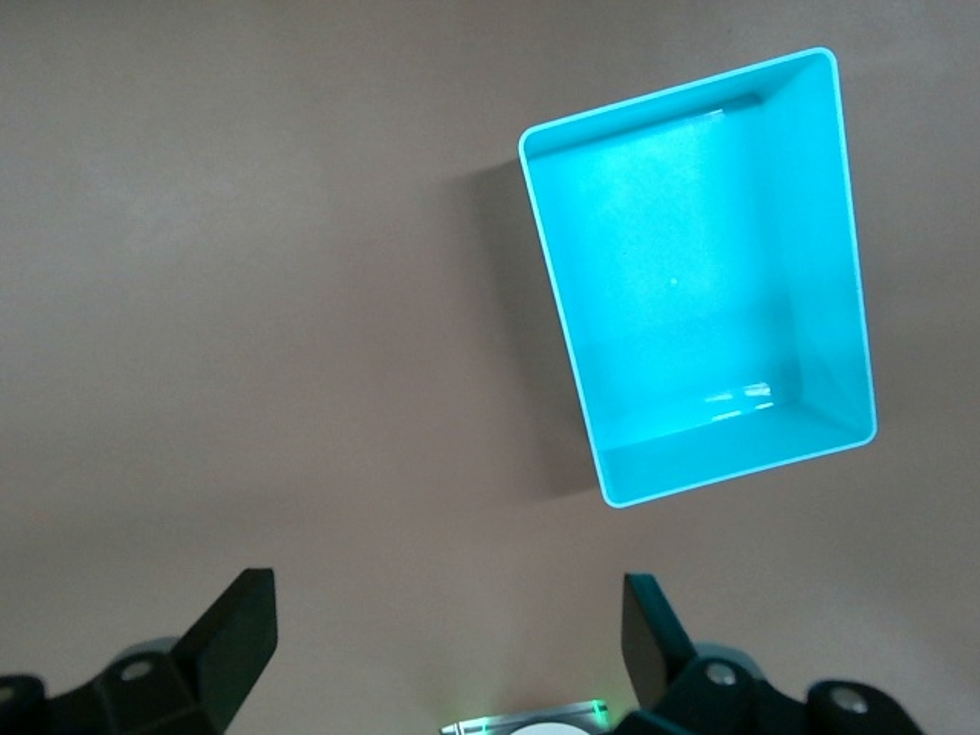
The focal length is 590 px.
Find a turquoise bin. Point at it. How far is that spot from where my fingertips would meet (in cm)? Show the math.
Where the fingertips would meet: at (454, 585), depth: about 16.4 cm
Turquoise bin: at (692, 202), depth: about 55.0 cm
Ahead = object depth - fingertip depth = 55.0 - 16.4 = 38.6 cm
Right of the fingertips: about 19.6 cm
Down from the fingertips: about -21.6 cm
Total distance = sqrt(ahead^2 + right^2 + down^2) = sqrt(38.6^2 + 19.6^2 + (-21.6)^2) = 48.4 cm
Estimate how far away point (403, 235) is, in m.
0.554
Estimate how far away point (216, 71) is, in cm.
51.7
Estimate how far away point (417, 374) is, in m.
0.586
